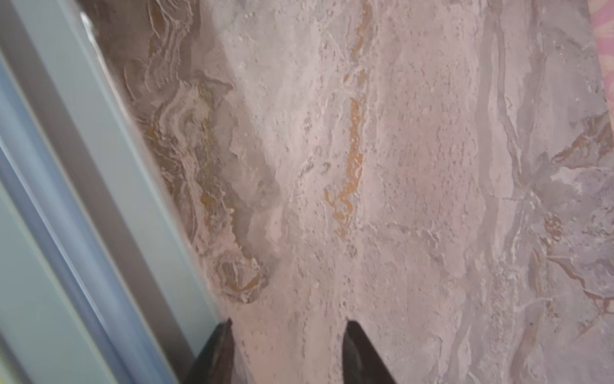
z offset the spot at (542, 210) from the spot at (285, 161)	86 mm
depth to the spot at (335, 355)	189 mm
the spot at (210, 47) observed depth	141 mm
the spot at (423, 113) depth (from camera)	195 mm
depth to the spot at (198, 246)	150 mm
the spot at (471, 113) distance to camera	211 mm
